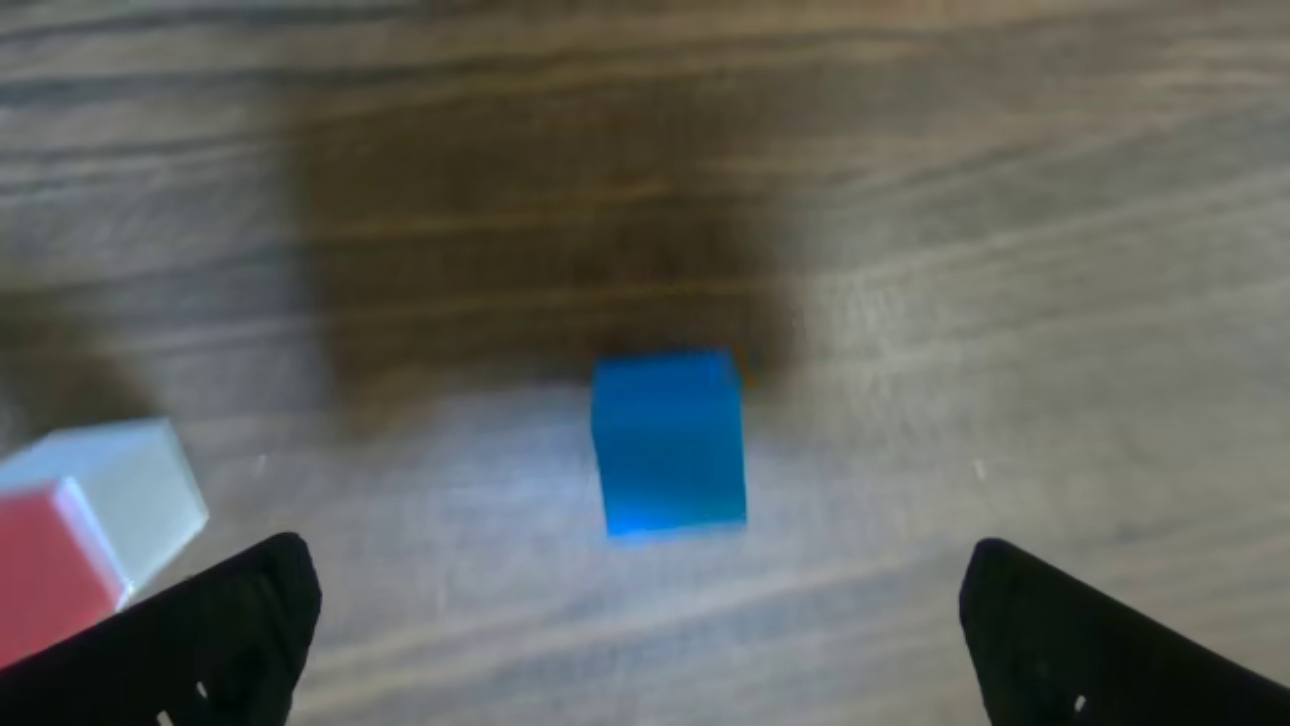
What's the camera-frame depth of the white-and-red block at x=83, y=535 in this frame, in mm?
I'd estimate 117 millimetres.
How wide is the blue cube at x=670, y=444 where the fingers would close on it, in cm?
2.5 centimetres, roughly.
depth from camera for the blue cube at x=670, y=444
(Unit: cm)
Approximately 11.4 centimetres.
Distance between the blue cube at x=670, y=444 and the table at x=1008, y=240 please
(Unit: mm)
Close to 79 millimetres.
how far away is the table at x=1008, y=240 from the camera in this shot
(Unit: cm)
About 12.9 centimetres from the camera.
